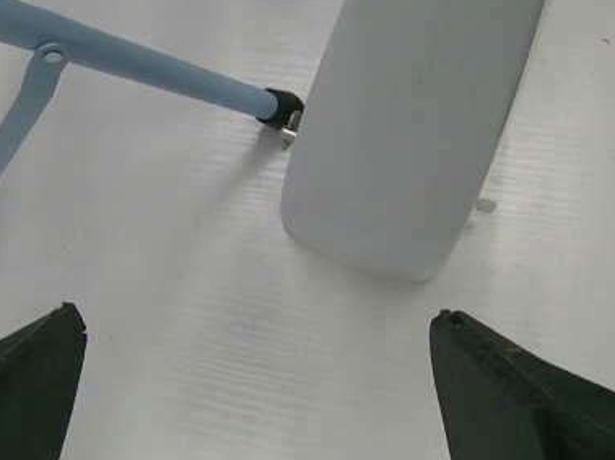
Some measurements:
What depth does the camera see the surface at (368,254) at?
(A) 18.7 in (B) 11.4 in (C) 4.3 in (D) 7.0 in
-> B
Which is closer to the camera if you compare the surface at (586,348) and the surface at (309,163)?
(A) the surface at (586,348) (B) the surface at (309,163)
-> B
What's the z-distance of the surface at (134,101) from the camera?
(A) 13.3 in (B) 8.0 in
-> A
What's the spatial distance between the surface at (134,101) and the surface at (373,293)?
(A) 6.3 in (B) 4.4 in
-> A
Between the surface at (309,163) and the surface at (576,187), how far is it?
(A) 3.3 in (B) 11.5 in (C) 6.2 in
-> C
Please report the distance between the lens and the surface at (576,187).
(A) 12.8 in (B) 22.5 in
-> A
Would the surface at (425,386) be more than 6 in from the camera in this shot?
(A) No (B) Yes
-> B
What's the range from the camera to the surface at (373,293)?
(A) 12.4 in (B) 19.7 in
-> A
